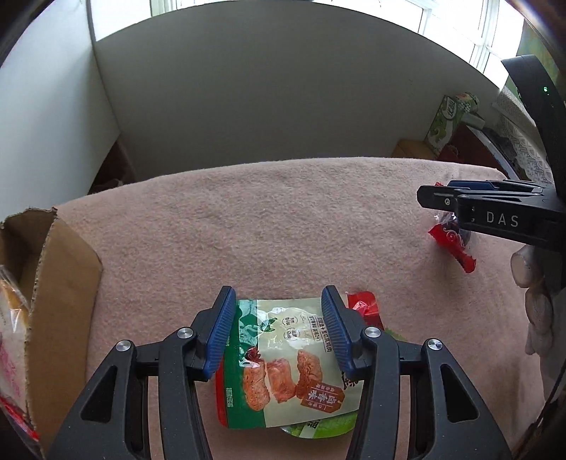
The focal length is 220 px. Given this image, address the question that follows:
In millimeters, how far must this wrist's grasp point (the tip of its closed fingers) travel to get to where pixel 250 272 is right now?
21

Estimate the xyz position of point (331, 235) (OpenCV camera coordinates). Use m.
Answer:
(0.038, 0.001, 0.152)

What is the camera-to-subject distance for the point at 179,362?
60 mm

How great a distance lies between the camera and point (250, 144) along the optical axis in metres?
0.629

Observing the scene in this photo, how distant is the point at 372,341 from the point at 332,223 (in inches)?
4.00

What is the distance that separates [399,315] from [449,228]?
0.076 meters

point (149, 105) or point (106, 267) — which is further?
point (149, 105)

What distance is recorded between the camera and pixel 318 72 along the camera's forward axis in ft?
1.509

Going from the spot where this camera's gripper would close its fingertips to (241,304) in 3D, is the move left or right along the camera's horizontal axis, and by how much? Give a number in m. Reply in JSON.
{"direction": "left", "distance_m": 0.021}

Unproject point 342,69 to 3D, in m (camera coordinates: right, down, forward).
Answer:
(0.175, -0.457, 0.454)

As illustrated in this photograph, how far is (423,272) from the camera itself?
139 mm

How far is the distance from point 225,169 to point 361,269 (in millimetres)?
138

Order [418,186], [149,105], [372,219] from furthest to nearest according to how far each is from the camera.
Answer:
1. [149,105]
2. [418,186]
3. [372,219]

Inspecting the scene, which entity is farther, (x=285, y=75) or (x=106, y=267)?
(x=285, y=75)

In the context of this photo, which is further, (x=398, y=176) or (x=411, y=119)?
(x=411, y=119)

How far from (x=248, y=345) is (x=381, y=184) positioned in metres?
0.173

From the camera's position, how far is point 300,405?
80mm

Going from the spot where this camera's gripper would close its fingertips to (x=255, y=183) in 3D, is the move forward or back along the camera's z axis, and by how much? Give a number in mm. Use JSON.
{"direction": "forward", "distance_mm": 45}

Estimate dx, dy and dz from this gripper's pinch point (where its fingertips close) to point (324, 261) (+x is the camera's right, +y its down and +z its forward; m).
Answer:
(0.031, -0.017, 0.011)

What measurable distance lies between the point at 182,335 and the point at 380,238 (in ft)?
0.474

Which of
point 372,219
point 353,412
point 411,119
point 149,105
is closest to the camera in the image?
point 353,412

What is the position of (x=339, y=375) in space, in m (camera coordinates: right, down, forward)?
(0.030, 0.070, 0.089)

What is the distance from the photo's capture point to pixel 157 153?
22.45 inches

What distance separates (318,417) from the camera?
7.7cm

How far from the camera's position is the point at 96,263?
119 mm

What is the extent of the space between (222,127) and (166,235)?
52.1cm

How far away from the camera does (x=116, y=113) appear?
415mm
